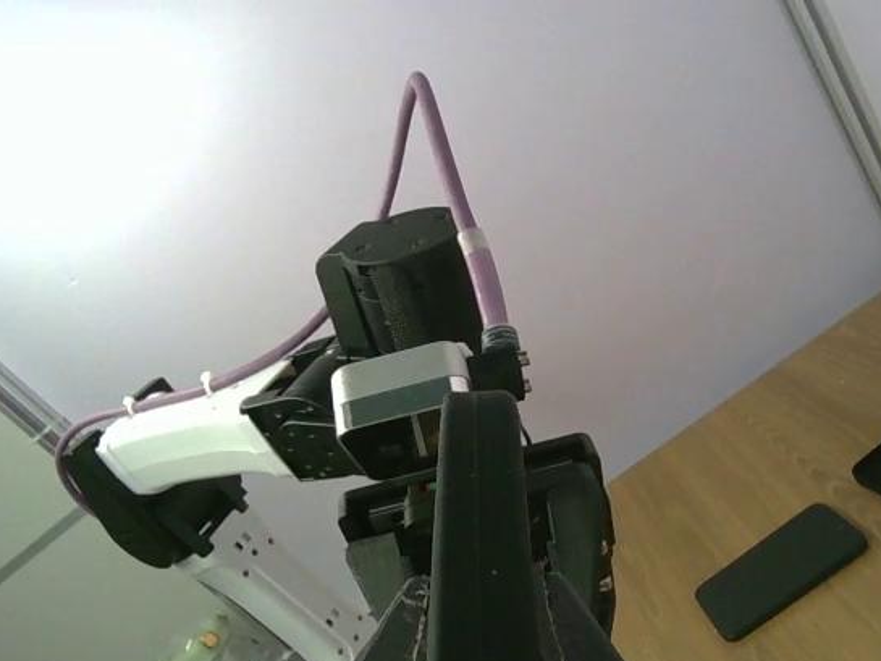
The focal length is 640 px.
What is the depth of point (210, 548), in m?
0.50
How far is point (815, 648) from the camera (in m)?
0.49
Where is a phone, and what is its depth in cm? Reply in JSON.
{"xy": [817, 542], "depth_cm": 55.0}
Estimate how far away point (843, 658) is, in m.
0.47
